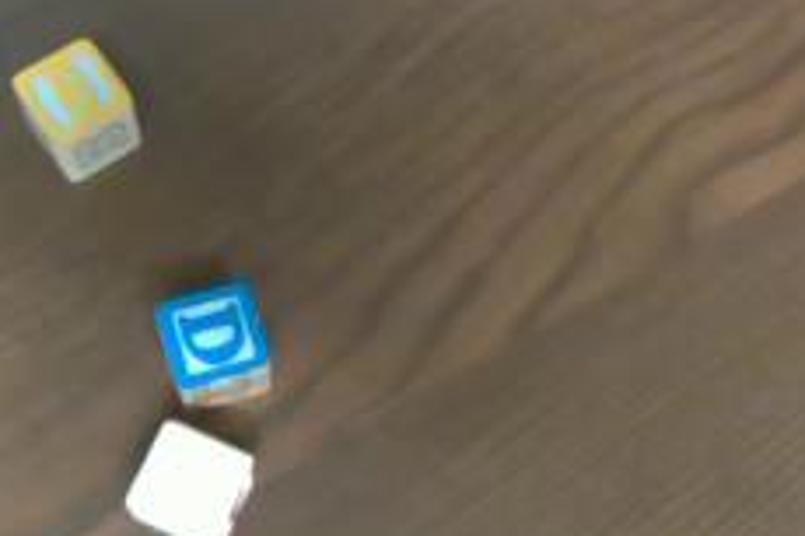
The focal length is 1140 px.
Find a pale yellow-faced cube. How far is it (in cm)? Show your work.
Pixel: (78, 110)
Edges: (51, 58), (109, 162)
Apparent span = sqrt((109 - 51)**2 + (162 - 58)**2) = 119 px
True span ~ 4.0 cm
Distance = focal length * true span / apparent span = 1140 * 4.0 / 119 = 38.3 cm
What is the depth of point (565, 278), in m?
0.420
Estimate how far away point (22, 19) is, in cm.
43.4
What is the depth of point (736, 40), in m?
0.452
